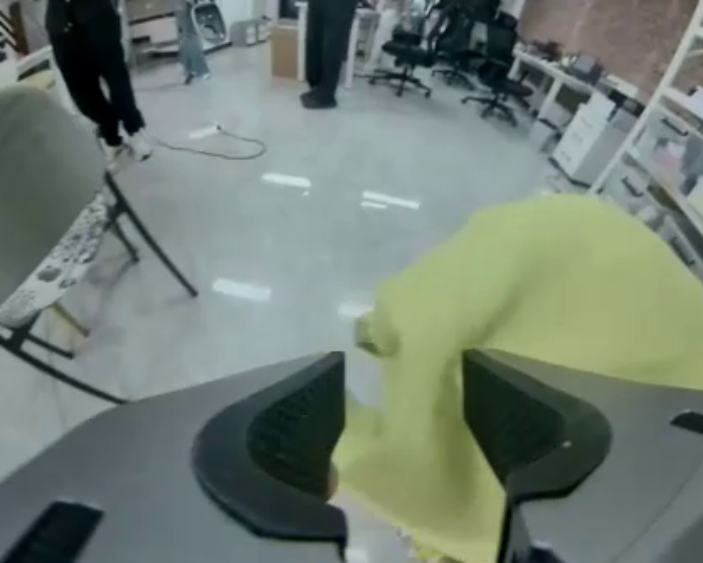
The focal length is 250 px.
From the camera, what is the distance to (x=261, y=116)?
1.618 metres

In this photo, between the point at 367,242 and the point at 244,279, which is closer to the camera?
the point at 244,279

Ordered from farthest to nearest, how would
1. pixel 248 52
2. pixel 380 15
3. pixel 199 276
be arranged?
pixel 248 52 → pixel 380 15 → pixel 199 276

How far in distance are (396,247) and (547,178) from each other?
154.6 centimetres

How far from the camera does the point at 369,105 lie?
188.4 cm

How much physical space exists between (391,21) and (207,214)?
2868mm

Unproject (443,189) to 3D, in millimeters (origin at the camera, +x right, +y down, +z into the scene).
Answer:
(523, -528, 1330)

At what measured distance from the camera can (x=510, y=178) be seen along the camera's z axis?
1.462 m

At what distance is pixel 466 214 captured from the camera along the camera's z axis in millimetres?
1230

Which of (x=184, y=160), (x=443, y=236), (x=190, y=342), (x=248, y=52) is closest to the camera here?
(x=190, y=342)

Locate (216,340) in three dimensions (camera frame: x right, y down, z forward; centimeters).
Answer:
(-45.6, 20.7, 84.9)

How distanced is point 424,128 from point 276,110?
1195 mm

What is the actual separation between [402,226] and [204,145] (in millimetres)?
1341

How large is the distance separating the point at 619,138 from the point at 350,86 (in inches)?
98.09

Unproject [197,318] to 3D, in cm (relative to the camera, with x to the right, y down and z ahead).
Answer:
(-54.4, 14.4, 87.9)

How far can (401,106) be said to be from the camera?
1.927 meters

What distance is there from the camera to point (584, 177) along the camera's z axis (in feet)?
4.721

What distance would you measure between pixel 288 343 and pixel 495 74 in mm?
2813

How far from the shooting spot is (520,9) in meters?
2.300

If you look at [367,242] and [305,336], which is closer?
[305,336]

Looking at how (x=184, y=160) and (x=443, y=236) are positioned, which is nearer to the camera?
(x=443, y=236)

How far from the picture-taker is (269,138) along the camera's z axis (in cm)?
147.0

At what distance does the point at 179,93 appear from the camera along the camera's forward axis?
1819 mm
